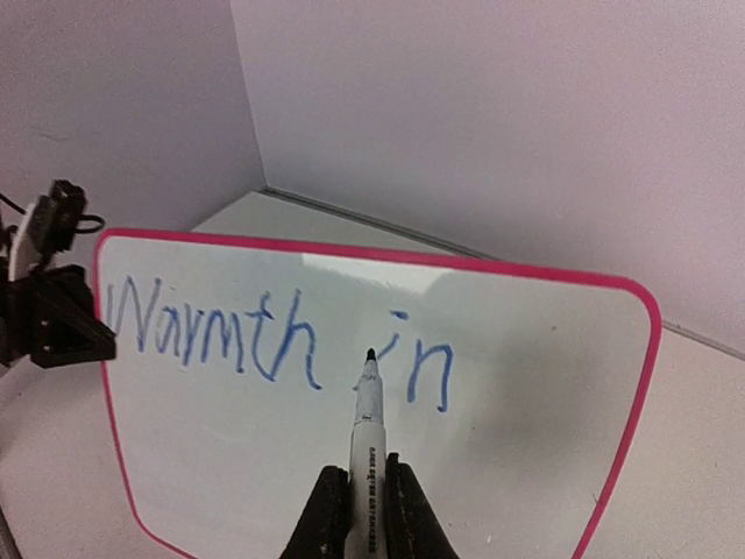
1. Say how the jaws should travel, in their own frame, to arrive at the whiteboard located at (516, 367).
It's 6.8 cm right, 2.5 cm down and 7.5 cm forward.
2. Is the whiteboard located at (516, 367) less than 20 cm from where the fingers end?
Yes
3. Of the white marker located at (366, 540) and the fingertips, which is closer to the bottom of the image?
The white marker located at (366, 540) is closer to the bottom edge than the fingertips.
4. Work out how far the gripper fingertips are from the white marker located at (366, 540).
I'd put it at 2.2 cm.
